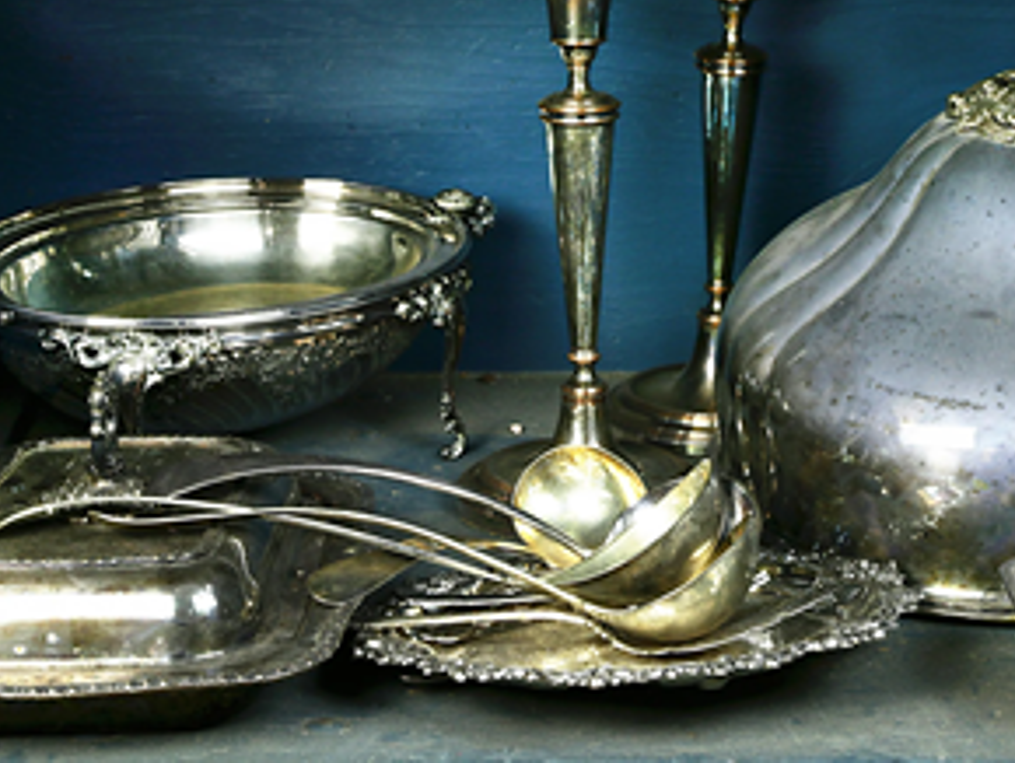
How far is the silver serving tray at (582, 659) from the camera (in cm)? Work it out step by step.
Endpoints: (352, 648), (912, 606)
Real span ≈ 33.8 cm
Span in pixels = √((912 - 352)² + (648 - 606)²) = 562 px
Focal length ≈ 1800 px
Distance = focal length · real span / span in pixels = 1800 · 33.8 / 562 = 108.3 cm
